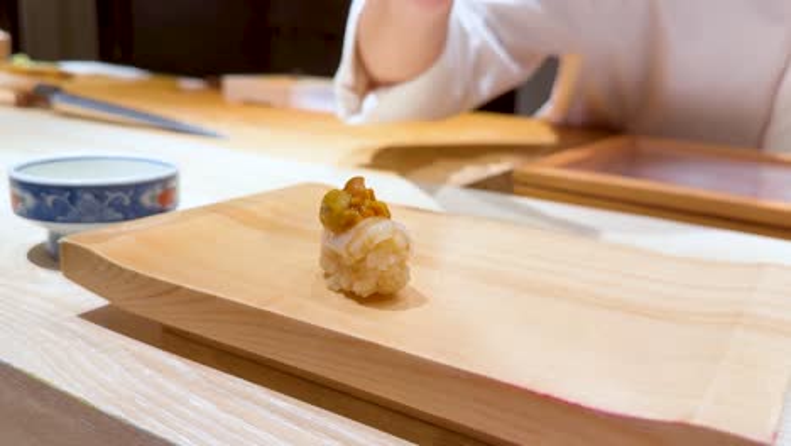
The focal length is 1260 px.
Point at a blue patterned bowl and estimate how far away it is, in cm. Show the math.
Position in the image: (90, 191)
Edges: (12, 198), (176, 184)
Size in the image = √((176 - 12)² + (198 - 184)²) = 165 px
True size ≈ 8.2 cm
Distance = focal length · true size / size in the image = 1260 · 8.2 / 165 = 62.6 cm
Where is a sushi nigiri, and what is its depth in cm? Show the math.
Position in the image: (362, 244)
Edges: (343, 188), (382, 294)
Size in the image = √((382 - 343)² + (294 - 188)²) = 113 px
True size ≈ 5.0 cm
Distance = focal length · true size / size in the image = 1260 · 5.0 / 113 = 55.8 cm
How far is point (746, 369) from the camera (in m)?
0.508
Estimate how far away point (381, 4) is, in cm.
86.9
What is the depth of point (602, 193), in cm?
78.5
